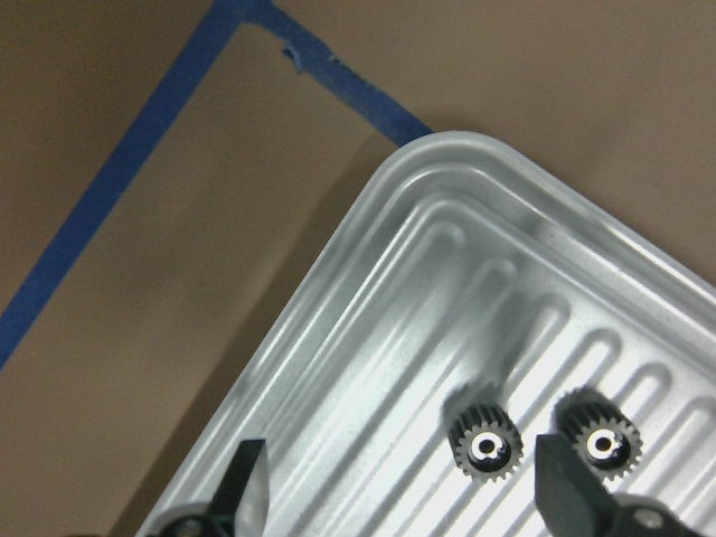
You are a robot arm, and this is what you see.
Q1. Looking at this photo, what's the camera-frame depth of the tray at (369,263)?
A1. Approx. 0.162m

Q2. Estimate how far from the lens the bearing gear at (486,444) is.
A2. Approx. 0.162m

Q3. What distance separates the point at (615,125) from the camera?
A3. Approx. 0.155m

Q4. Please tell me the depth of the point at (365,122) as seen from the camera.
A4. Approx. 0.157m

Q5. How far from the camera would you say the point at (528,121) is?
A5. Approx. 0.156m

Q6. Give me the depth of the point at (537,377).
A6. Approx. 0.165m

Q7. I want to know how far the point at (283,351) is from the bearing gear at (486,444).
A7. Approx. 0.070m

